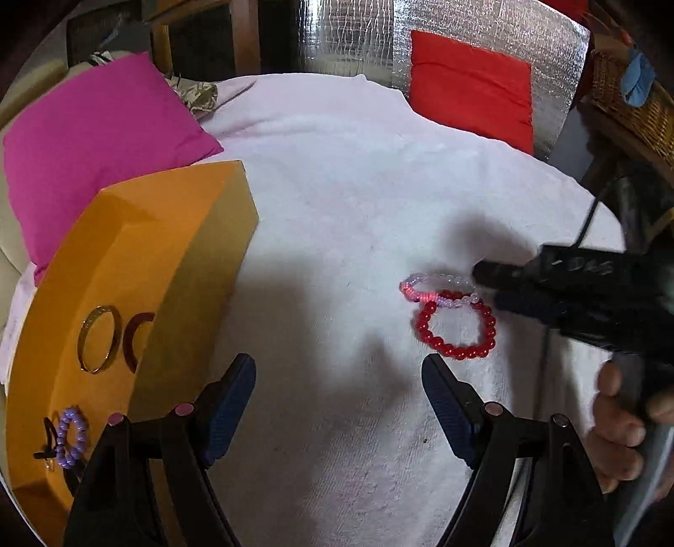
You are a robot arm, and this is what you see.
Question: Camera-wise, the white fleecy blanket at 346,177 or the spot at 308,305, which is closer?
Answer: spot at 308,305

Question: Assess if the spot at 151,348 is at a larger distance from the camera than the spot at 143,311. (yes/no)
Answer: No

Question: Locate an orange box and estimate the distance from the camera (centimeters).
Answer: 126,261, 20 cm

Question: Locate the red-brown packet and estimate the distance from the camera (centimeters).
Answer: Not found

